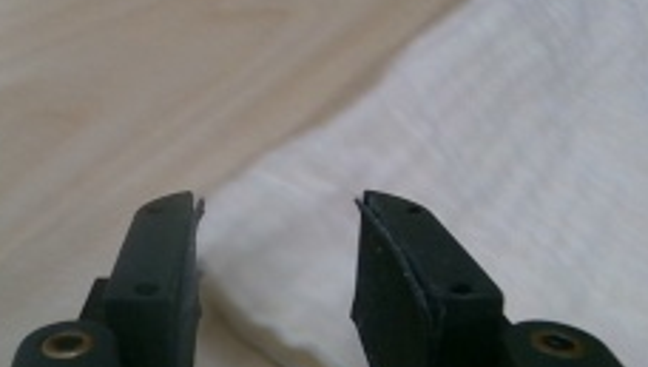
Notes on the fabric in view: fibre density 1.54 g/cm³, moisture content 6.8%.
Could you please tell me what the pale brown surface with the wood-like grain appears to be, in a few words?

A wooden or wood-look surface

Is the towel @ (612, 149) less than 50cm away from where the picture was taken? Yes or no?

yes

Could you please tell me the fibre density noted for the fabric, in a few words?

1.54 g/cm³

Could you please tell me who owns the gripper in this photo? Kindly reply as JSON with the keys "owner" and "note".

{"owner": null, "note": "The photo doesn't show who owns the gripper, so I can't tell."}

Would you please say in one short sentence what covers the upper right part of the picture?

It is a piece of white fabric, such as a cloth or towel.

